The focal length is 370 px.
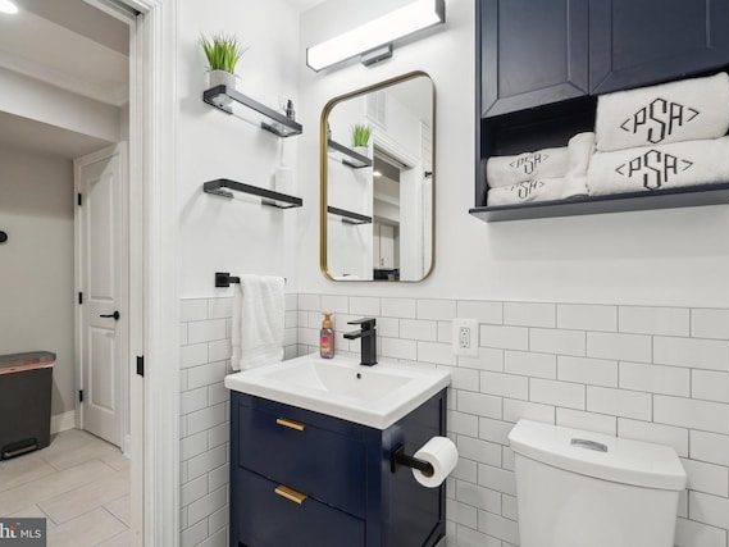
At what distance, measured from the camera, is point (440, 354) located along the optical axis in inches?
58.6

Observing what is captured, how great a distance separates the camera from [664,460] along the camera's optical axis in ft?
3.28

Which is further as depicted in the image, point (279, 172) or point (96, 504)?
point (96, 504)

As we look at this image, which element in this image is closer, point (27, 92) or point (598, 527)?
point (598, 527)

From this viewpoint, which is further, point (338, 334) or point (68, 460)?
point (68, 460)

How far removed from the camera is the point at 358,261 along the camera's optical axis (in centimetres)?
174

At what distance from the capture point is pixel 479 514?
4.55 feet

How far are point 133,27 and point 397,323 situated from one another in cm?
148

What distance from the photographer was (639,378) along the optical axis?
114cm

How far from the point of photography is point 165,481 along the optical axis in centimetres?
132

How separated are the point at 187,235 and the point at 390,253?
811 millimetres

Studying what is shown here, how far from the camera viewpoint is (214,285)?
1.49m

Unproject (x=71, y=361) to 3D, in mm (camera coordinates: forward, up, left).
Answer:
(3161, -742, 2467)

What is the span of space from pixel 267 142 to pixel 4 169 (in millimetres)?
2514

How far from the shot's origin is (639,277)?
45.5 inches

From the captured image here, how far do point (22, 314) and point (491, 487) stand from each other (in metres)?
3.50

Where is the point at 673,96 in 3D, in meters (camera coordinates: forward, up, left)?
(0.98, 0.47, -0.82)

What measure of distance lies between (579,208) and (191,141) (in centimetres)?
138

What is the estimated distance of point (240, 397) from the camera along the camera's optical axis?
1.36 m

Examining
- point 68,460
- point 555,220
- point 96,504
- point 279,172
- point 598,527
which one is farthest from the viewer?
point 68,460

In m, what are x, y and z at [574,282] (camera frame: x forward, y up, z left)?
(1.26, -0.03, -0.71)

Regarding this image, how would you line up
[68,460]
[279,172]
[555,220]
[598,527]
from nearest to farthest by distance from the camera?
[598,527] → [555,220] → [279,172] → [68,460]

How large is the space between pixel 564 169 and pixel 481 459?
107 cm
